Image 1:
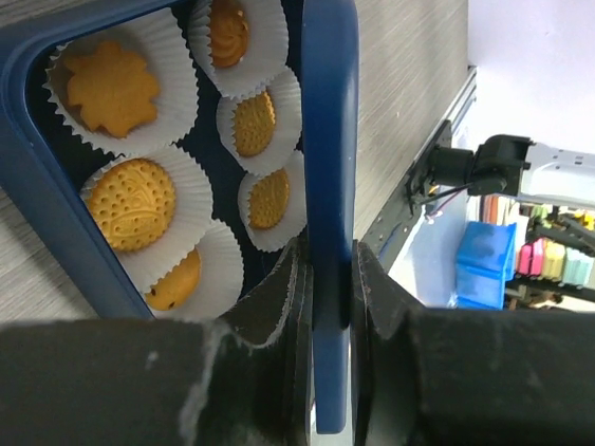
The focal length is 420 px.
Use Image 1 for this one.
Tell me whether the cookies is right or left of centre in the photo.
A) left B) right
A) left

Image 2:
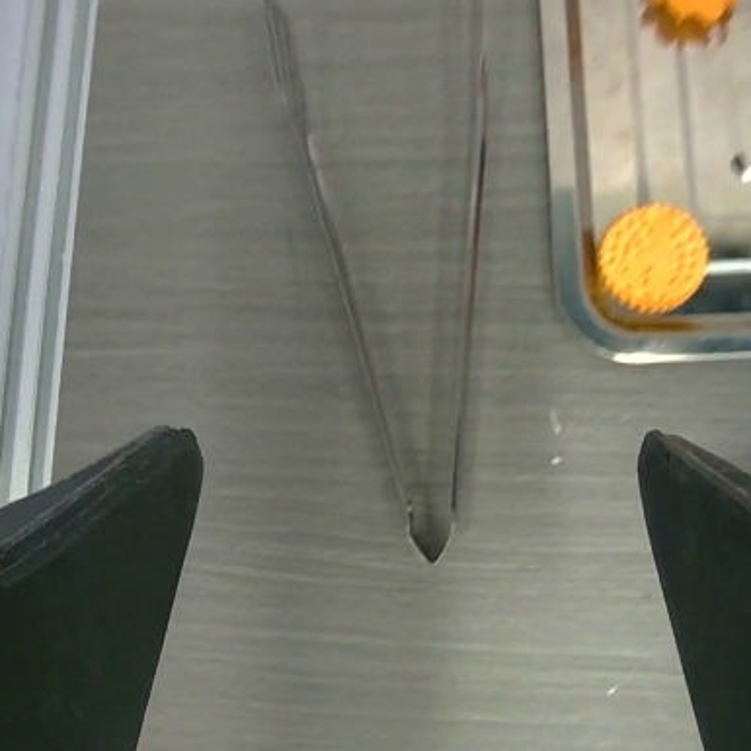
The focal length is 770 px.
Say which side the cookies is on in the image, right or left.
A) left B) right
B) right

